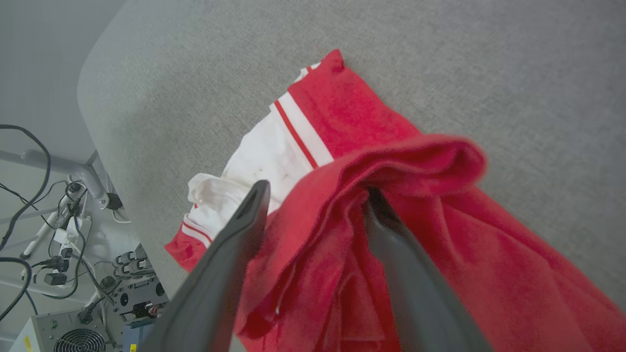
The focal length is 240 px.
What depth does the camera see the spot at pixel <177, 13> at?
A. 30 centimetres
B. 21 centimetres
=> A
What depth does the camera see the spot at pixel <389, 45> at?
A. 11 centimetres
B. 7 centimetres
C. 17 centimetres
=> C
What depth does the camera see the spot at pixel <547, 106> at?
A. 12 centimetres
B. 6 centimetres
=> A
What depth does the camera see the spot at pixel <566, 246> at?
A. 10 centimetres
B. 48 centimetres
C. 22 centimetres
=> A
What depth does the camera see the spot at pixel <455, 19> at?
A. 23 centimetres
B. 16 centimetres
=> B
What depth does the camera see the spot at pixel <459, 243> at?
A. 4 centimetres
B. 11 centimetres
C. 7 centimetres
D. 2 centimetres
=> B
